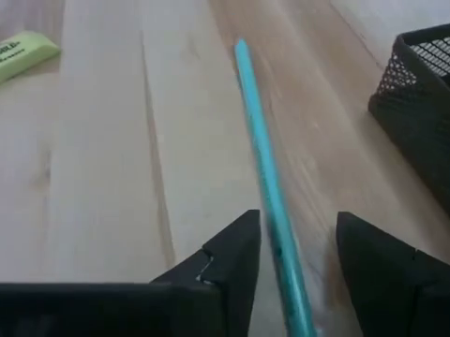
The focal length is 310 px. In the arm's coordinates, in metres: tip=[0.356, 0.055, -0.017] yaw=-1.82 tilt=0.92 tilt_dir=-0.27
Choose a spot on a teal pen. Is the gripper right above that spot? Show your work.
Teal pen: at (294, 298)
Where the gripper would land: (298, 227)
Error right in the image ≈ -0.003 m
Error up in the image ≈ -0.025 m
Image right, in the arm's axes = (cos(yaw), sin(yaw)) = (cos(-1.82), sin(-1.82)) = (-0.247, -0.969)
Image up, in the arm's axes = (-sin(yaw), cos(yaw)) = (0.969, -0.247)
Move = error right × image right + error up × image up = -0.003 × (-0.247, -0.969) + (-0.025) × (0.969, -0.247) = (-0.023, 0.009) m
New position = tip + move = (0.356, 0.055) + (-0.023, 0.009) = (0.333, 0.064) m
Length of the move = √((-0.023)² + 0.009²) = 0.025 m
Lined up (within 0.02 m)? 0.025 ≥ 0.02, so no
